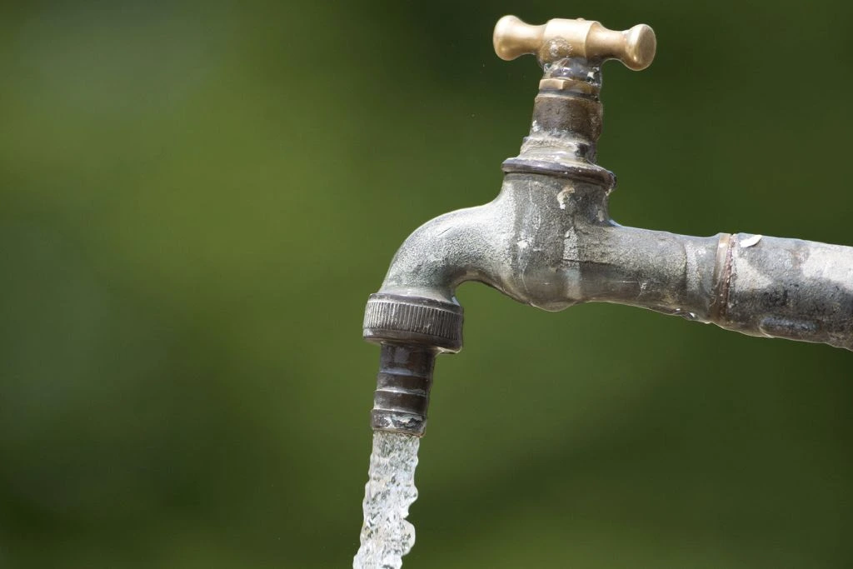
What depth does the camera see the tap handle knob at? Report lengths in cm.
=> 51.3
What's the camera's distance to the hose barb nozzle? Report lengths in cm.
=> 51.9
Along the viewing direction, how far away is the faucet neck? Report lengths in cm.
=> 52.1
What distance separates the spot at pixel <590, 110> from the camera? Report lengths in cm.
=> 52.2
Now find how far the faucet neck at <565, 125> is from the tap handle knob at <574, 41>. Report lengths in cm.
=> 2.6
